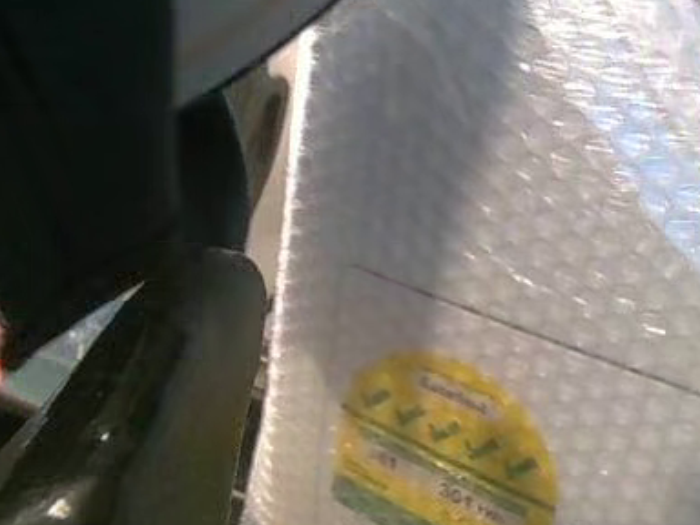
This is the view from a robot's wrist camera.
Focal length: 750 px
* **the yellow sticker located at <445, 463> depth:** 25cm.
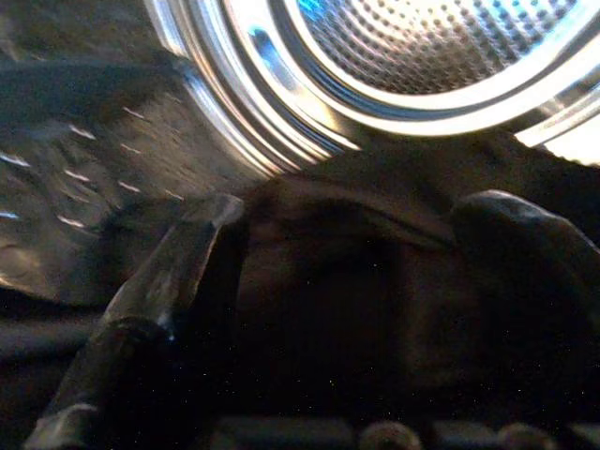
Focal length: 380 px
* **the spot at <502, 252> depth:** 8cm.
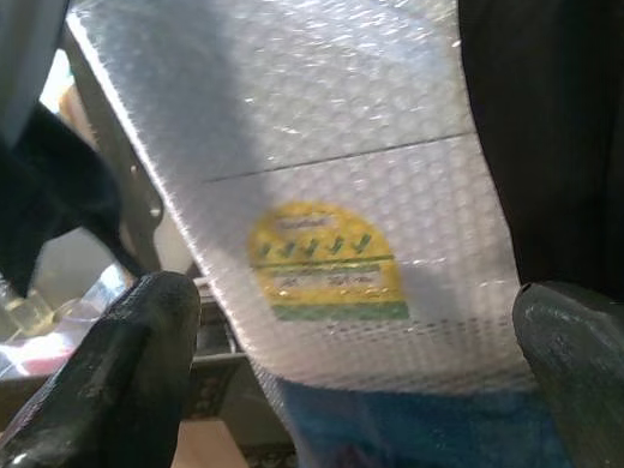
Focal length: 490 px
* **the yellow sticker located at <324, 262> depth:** 26cm.
